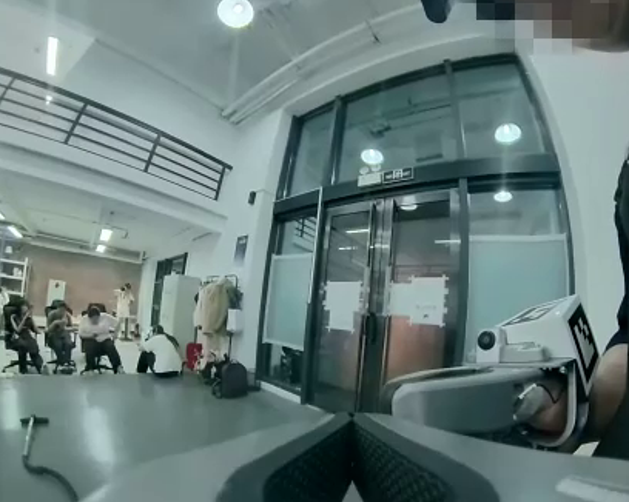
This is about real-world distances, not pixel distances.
Calculate the distance from the spot at (276, 419) to the spot at (198, 374).
~1.74 metres
Report the depth value at the spot at (356, 230).
~2.54 metres
Guess how far the spot at (204, 339) is from the lens.
~2.98 metres
From the spot at (204, 339), how far is the spot at (162, 408)?
~1.21 metres
Could you check if the spot at (198, 374) is closer to the camera than 1 metre?
Nope
In terms of distance from the camera, does the spot at (238, 290) exceed the spot at (162, 408)?
Yep
What's the camera's distance to the spot at (276, 419)?
~1.89 metres
